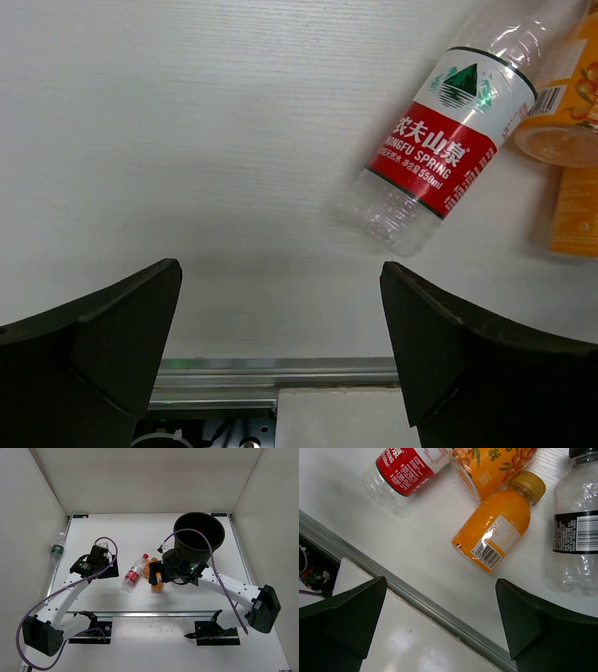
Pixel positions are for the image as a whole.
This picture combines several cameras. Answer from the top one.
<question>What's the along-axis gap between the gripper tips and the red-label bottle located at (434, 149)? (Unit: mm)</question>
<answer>About 98 mm.</answer>
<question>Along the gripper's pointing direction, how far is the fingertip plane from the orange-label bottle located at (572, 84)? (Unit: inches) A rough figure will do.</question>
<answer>About 5 in.</answer>
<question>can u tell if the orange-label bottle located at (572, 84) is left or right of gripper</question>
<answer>Right.</answer>
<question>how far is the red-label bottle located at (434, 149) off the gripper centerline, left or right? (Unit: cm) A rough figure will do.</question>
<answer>Right: 9 cm.</answer>
